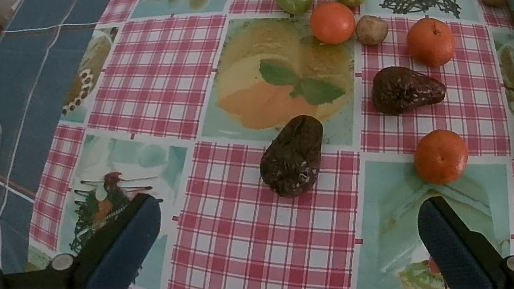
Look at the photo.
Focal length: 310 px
[request] Would a finger opening of 1 centimetre be wide enough for the dark wrinkled avocado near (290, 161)? Write 1 for yes and 0 for no.
[reply] 0
[request] Imagine someone sliding the dark wrinkled avocado over to the small brown fruit near (372, 29). Right or left, in the image?
[reply] right
[request] In the wrist camera image, does the dark wrinkled avocado need to be moved right or left to be at the orange fruit near (442, 154)?
[reply] right
